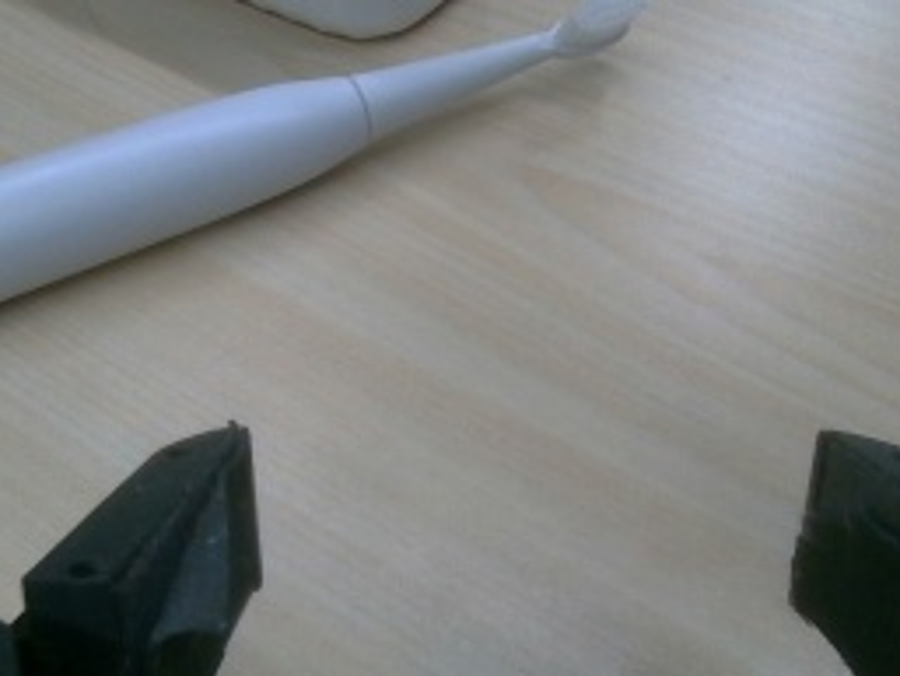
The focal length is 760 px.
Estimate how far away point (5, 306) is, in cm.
16.4
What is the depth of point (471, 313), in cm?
16.8
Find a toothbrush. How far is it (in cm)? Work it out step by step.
Position in the image: (64, 194)
Opposite edges: (150, 119), (189, 228)
Size in pixels = √((189 - 150)² + (228 - 119)²) = 116 px
Real size ≈ 2.4 cm
Depth = focal length · real size / size in pixels = 760 · 2.4 / 116 = 15.7 cm
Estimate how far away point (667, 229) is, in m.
0.185
